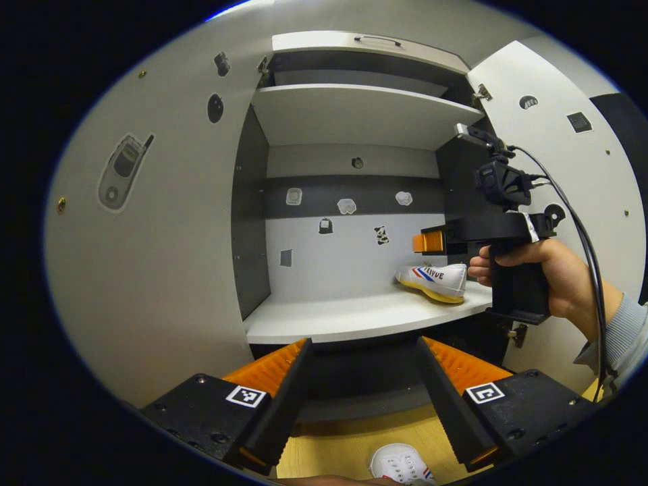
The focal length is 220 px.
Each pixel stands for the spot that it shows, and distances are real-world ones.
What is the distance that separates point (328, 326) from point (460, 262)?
387 millimetres

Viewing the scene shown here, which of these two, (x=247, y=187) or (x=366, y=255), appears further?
(x=366, y=255)

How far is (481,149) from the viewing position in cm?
33.1

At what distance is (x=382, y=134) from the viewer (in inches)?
18.45

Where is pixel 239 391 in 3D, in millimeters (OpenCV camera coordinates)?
(-41, 71, 67)

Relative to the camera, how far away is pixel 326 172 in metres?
0.525

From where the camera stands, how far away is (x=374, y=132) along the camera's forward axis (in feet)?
1.516

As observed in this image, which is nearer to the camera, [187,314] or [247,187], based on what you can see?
[187,314]

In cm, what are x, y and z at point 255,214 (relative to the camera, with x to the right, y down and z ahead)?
(-14.3, -6.6, 42.8)

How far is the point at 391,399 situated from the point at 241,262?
371 millimetres

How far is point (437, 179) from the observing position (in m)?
0.519

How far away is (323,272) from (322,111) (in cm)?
41.9

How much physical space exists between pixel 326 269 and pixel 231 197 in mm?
331

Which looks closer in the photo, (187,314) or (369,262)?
(187,314)

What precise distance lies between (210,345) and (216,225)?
0.436 ft

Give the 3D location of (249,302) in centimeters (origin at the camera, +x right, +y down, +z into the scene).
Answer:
(-13.2, 11.3, 34.7)

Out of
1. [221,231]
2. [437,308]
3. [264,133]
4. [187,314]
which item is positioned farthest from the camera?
[264,133]

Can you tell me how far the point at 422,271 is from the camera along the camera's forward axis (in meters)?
0.374

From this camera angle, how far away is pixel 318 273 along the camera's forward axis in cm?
52.2

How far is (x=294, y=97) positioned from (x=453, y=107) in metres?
0.323

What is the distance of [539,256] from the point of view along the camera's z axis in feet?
0.424

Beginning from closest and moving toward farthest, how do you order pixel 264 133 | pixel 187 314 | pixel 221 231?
1. pixel 187 314
2. pixel 221 231
3. pixel 264 133

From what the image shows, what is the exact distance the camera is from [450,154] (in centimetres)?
45.4
